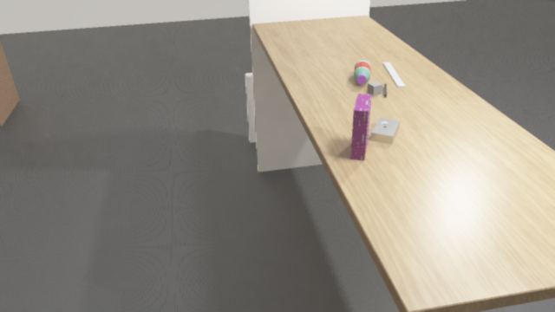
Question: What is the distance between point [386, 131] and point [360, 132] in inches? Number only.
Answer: 5.7

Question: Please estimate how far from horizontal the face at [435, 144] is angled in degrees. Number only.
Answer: 0

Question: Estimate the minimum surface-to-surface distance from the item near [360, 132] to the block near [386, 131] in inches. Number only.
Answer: 0.4

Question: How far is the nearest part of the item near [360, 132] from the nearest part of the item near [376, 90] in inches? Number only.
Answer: 11.7

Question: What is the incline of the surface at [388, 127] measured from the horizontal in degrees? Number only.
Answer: 3

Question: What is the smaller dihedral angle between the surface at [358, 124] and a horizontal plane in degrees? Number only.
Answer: 90

